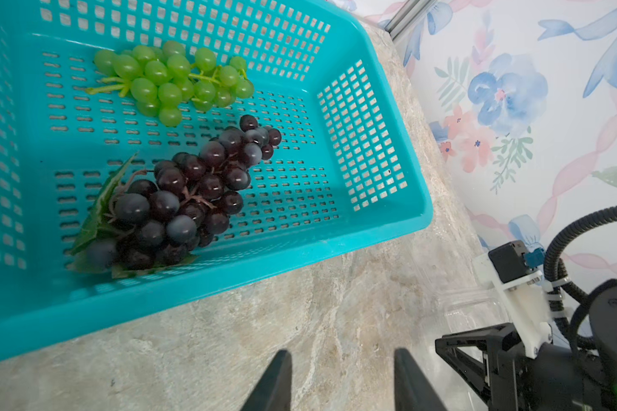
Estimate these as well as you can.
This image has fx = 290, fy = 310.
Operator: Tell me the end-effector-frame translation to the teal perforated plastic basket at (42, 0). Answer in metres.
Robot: 0.225 metres left / 0.116 metres up / 0.190 metres forward
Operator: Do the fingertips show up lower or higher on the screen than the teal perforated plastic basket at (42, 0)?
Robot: lower
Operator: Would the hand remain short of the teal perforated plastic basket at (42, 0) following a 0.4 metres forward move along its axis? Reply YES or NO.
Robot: NO
